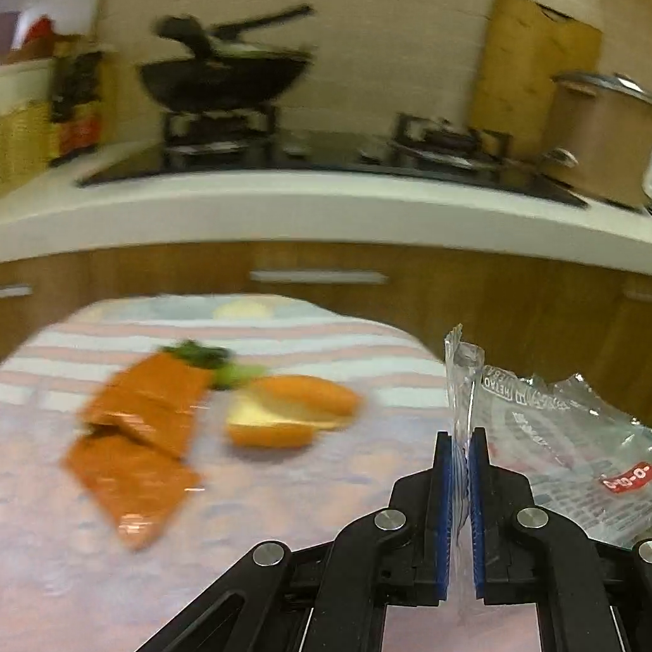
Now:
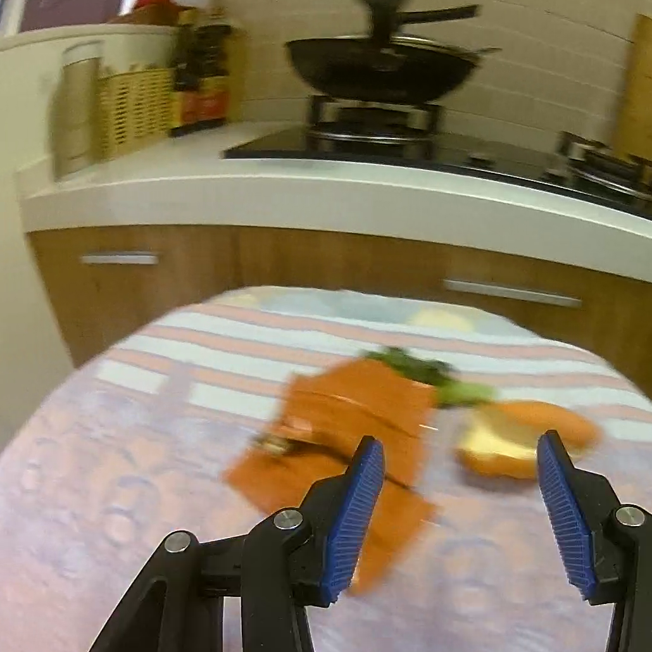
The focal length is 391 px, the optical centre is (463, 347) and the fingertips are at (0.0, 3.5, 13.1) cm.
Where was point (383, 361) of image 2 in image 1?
[171, 353]
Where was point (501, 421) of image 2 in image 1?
[267, 396]
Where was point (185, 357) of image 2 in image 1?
[43, 371]
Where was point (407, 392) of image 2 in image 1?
[185, 378]
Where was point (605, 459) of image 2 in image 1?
[371, 426]
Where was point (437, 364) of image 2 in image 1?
[218, 350]
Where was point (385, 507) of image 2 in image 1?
[160, 477]
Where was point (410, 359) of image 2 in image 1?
[196, 349]
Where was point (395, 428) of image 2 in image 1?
[171, 409]
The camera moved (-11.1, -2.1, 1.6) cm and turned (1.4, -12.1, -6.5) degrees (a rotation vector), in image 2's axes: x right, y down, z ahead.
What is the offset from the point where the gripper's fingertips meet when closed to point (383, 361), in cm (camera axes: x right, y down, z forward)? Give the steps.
Match in image 1: (171, 353)
Lens distortion: too large to triangulate
Depth by eye ≈ 25.8 cm
Right of the camera = (x - centre x) · depth / focal length = (383 - 463) · 25.8 / 391 = -5.3 cm
Down from the camera = (y - centre y) · depth / focal length = (361 - 347) · 25.8 / 391 = 0.9 cm
Offset = (right, down, depth) - fingertips = (-5.3, 0.9, 25.8) - (0.0, 3.5, 13.1) = (-5.3, -2.6, 12.7) cm
Is that point where the fingertips would close? no
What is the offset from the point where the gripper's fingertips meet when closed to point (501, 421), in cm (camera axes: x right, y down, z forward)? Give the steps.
Match in image 1: (267, 396)
Lens distortion: too large to triangulate
Depth by eye ≈ 24.5 cm
Right of the camera = (x - centre x) · depth / focal length = (501 - 463) · 24.5 / 391 = 2.4 cm
Down from the camera = (y - centre y) · depth / focal length = (421 - 347) · 24.5 / 391 = 4.6 cm
Offset = (right, down, depth) - fingertips = (2.4, 4.6, 24.5) - (0.0, 3.5, 13.1) = (2.4, 1.1, 11.4) cm
Is that point where the fingertips would close? no
